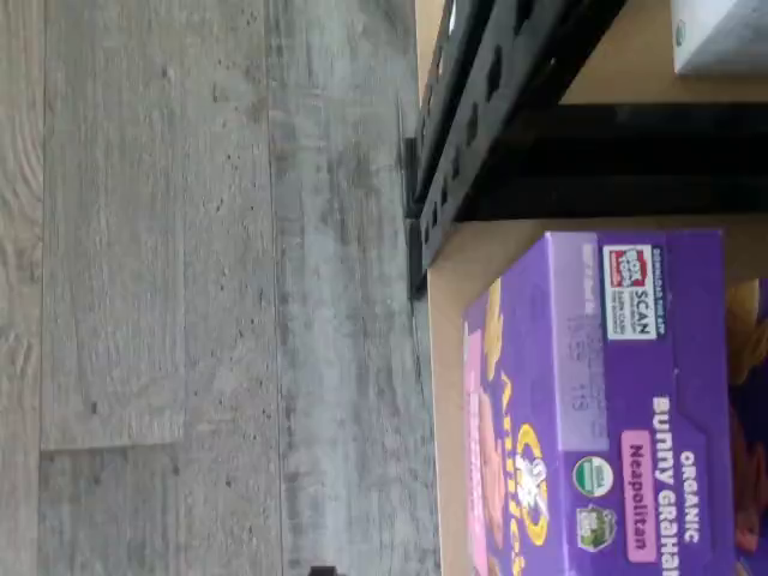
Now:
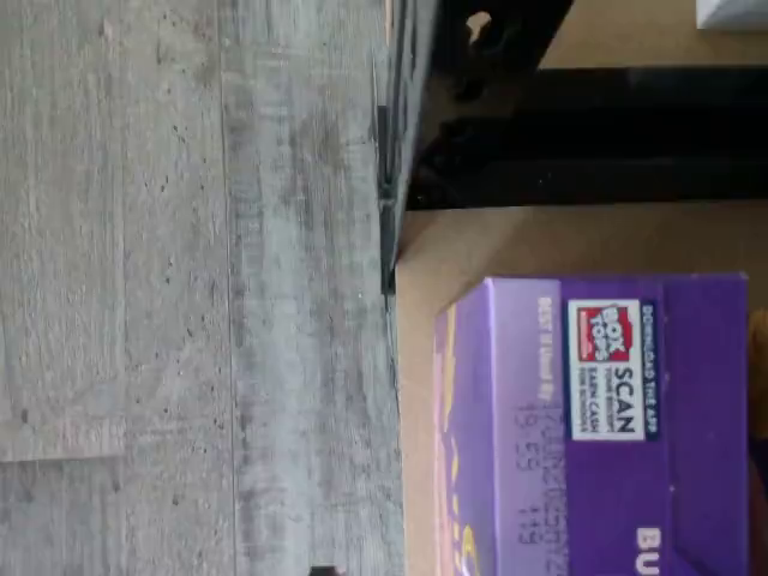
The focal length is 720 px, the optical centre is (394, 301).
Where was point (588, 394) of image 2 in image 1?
[618, 308]
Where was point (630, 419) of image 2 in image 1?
[646, 325]
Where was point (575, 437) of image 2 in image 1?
[609, 337]
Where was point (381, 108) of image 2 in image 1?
[408, 140]
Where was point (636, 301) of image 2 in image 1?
[649, 246]
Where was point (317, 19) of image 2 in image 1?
[351, 66]
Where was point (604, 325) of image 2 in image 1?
[627, 262]
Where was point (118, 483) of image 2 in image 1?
[177, 467]
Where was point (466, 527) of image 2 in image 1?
[522, 427]
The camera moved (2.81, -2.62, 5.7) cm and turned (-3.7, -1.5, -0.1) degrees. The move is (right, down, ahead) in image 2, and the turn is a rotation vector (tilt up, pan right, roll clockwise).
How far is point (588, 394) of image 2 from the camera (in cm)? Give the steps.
In image 1: (618, 308)
Lens distortion: small
With the camera's turn undone = (618, 308) rotated by (3.7, 1.5, 0.1) degrees = (639, 262)
Parallax in y = 262 - 394 = -132 px
Pixels from centre = 262 - 301 = -39 px
Depth = (focal length * move down - pixels from centre * move ahead) / parallax = (720 * (-2.62) - (-39) * 5.7) / (-132) = (-1886.4 - (-222.3)) / (-132) = -1664.1 / (-132) = 12.6 cm
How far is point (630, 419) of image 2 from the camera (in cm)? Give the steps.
In image 1: (646, 325)
Lens distortion: small
With the camera's turn undone = (646, 325) rotated by (3.7, 1.5, 0.1) degrees = (667, 279)
Parallax in y = 279 - 419 = -140 px
Pixels from centre = 279 - 301 = -22 px
Depth = (focal length * move down - pixels from centre * move ahead) / parallax = (720 * (-2.62) - (-22) * 5.7) / (-140) = (-1886.4 - (-125.4)) / (-140) = -1761 / (-140) = 12.6 cm
